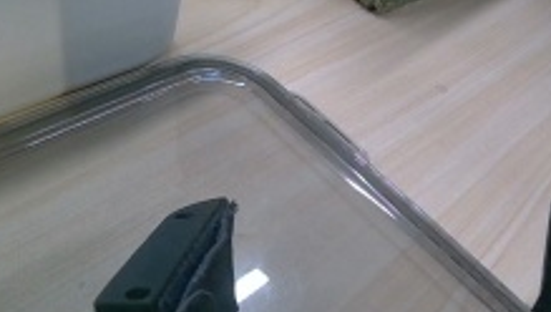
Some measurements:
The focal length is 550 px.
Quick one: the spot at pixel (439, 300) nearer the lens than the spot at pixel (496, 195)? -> Yes.
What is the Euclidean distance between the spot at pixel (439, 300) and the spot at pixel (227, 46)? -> 5.3 inches.
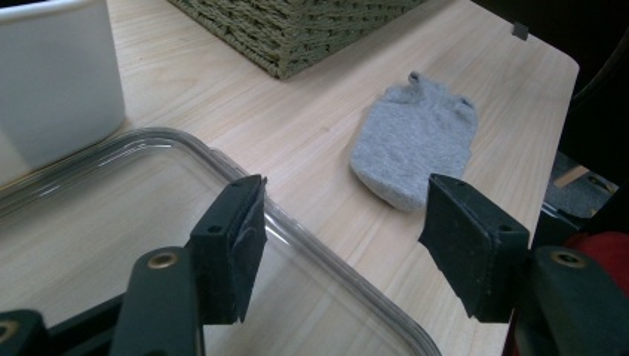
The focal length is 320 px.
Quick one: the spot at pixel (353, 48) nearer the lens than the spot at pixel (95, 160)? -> No.
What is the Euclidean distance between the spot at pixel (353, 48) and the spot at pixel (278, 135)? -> 5.4 inches.
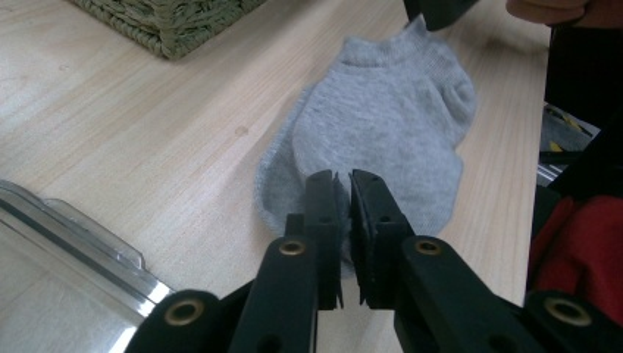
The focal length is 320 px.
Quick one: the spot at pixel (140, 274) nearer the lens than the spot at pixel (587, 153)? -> Yes.
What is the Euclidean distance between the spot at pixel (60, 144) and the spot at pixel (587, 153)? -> 17.8 inches.
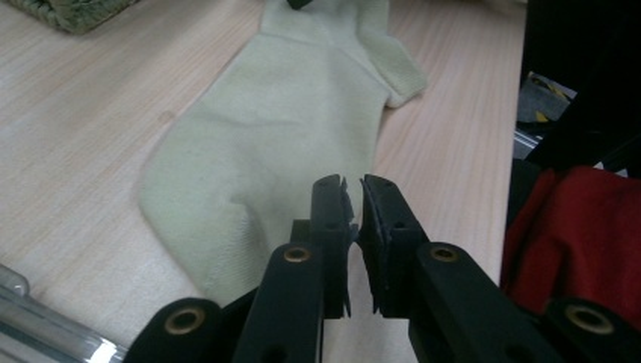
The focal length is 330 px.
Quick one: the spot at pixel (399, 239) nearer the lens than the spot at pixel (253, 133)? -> Yes.
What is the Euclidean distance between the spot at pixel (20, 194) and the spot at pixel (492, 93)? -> 8.9 inches.
